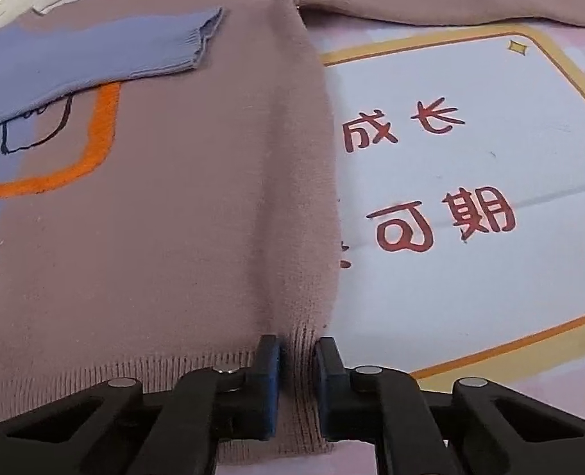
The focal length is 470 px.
the point at (13, 63) camera range: 33.6 centimetres
sensor-to-point at (158, 261) distance: 20.0 centimetres
the point at (158, 261) ↔ the point at (141, 165) distance: 6.4 centimetres
less depth (the point at (422, 414) vs the point at (466, 163)): The point at (422, 414)
shallower of the point at (121, 319) and the point at (141, 165): The point at (121, 319)
measured depth of the point at (160, 37): 30.4 centimetres
the point at (466, 163) to the point at (121, 319) straight line: 16.6 centimetres
